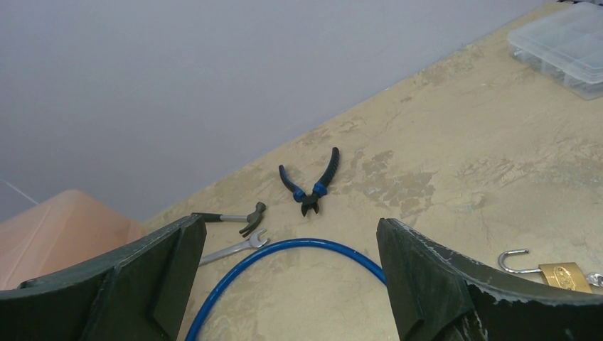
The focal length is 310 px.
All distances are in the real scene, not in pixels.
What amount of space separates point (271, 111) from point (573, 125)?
0.493 meters

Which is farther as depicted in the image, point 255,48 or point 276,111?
point 276,111

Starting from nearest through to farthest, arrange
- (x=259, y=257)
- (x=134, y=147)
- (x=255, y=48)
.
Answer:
(x=259, y=257) < (x=255, y=48) < (x=134, y=147)

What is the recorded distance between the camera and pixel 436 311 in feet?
0.274

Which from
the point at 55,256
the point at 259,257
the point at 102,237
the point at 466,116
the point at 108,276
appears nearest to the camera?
the point at 108,276

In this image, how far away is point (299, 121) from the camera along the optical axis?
2.150ft

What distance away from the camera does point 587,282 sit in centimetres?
29.0

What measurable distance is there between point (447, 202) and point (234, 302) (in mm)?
329

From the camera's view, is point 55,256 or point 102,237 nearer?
point 55,256

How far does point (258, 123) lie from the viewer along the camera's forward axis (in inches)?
24.81

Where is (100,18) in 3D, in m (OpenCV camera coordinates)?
(-0.313, -0.236, 0.459)

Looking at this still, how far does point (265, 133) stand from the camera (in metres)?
0.649

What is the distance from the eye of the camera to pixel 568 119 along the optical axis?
0.432 metres

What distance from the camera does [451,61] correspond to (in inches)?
25.38

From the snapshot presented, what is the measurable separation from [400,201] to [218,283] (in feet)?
0.970

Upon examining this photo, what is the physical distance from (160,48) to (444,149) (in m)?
0.494

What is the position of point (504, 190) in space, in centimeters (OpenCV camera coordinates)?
(25.8, 2.2, 39.5)

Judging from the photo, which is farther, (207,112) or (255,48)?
(207,112)

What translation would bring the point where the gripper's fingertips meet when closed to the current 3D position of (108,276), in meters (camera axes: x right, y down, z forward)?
(-0.042, 0.002, -0.073)

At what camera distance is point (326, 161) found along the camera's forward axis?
1.872ft

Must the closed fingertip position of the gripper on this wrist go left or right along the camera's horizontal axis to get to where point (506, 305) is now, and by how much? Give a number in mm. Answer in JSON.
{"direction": "right", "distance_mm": 45}

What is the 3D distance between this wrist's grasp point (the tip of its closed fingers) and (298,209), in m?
0.365

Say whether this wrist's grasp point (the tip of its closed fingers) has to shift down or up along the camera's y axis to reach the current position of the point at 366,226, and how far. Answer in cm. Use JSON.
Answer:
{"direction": "down", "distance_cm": 5.3}

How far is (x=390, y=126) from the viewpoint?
57.2 centimetres

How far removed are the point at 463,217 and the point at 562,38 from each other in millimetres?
377

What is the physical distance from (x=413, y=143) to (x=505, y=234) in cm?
20.8

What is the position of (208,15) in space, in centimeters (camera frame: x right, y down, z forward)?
(-16.0, -26.0, 49.9)
